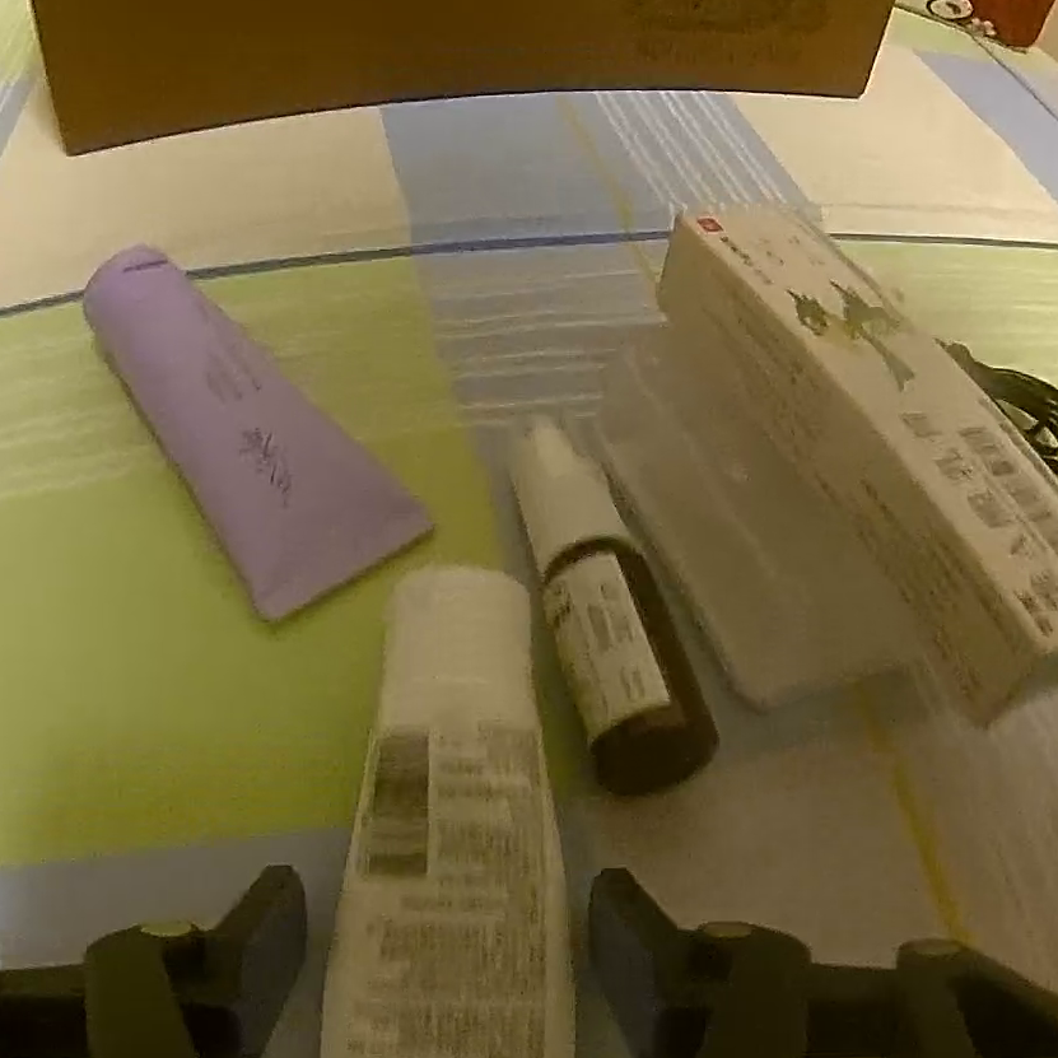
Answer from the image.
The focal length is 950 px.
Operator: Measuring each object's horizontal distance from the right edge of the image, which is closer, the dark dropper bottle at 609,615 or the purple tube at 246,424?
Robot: the dark dropper bottle
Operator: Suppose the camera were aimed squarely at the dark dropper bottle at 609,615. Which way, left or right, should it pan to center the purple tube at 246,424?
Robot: left
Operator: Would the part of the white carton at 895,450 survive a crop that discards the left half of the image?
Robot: yes
